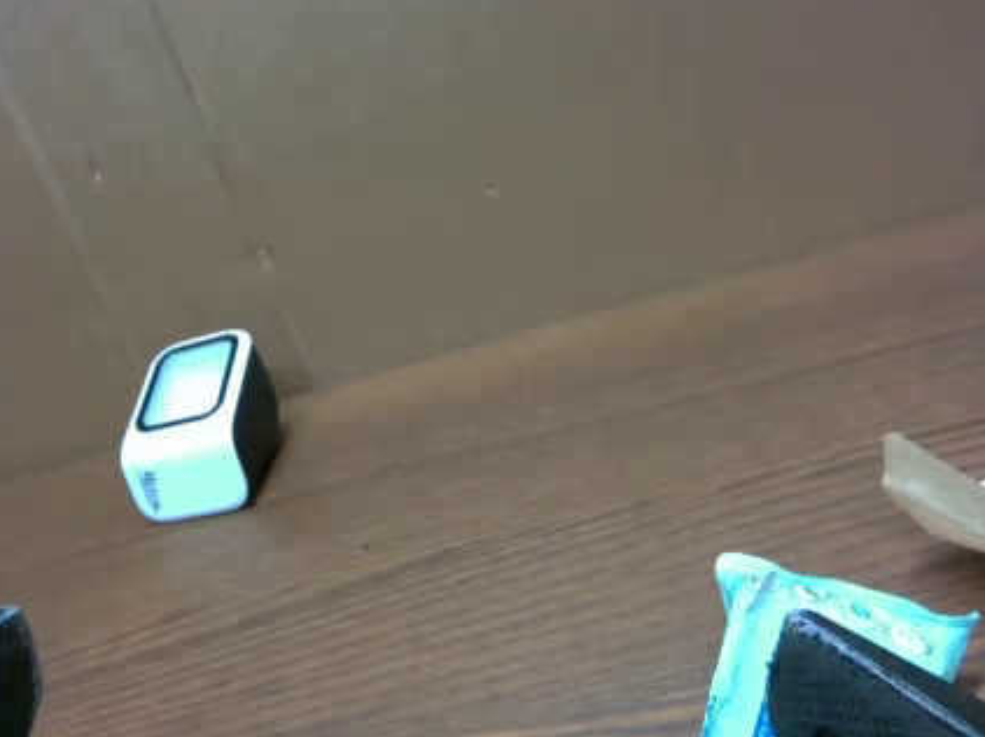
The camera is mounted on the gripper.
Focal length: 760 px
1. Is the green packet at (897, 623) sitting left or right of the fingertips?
From what I can see, right.
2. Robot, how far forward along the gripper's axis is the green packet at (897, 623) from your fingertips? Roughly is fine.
Approximately 12 centimeters.
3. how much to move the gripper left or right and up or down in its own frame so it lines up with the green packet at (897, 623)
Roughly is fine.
The gripper should go 16 centimeters right and 11 centimeters down.
